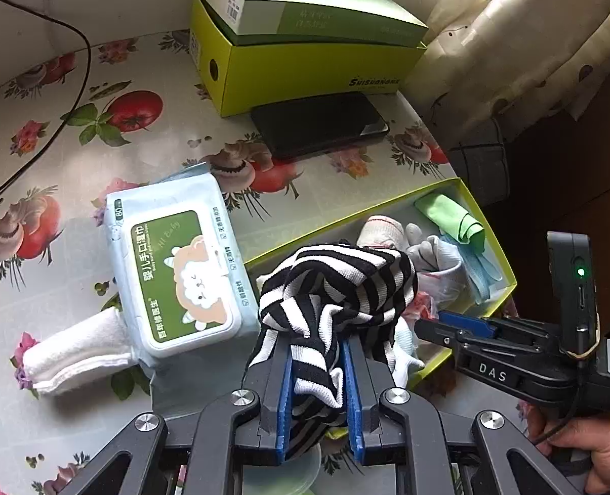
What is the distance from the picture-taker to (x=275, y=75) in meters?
0.289

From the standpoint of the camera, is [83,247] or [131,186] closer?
[83,247]

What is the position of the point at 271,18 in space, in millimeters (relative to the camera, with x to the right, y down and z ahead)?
(-30, -199, 215)

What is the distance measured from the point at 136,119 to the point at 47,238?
15.7 cm

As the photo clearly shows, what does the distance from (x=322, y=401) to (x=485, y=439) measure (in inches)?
2.17

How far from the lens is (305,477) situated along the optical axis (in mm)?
165

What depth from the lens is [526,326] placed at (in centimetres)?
21.1

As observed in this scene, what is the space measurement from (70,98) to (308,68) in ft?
0.958

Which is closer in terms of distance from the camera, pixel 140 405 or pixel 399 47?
pixel 140 405

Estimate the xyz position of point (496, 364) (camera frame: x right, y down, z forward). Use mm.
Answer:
(115, 70, 151)

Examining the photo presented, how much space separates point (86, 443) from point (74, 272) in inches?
5.79

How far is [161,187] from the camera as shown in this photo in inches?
8.17

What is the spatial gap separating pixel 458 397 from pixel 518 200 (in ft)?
2.667

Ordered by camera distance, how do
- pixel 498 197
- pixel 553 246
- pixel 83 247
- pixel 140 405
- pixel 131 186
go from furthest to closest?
1. pixel 498 197
2. pixel 131 186
3. pixel 83 247
4. pixel 140 405
5. pixel 553 246

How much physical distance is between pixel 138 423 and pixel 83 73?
0.433m

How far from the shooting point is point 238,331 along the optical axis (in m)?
0.184

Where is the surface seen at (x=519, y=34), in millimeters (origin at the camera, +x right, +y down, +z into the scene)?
(311, -321, 295)

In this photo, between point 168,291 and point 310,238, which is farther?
point 310,238

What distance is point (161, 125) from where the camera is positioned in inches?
11.44

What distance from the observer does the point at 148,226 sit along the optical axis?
0.188 metres

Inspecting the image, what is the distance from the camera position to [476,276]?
0.927ft

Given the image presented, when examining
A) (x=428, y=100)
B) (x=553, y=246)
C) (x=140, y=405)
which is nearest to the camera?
(x=553, y=246)

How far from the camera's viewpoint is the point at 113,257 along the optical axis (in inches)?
7.25
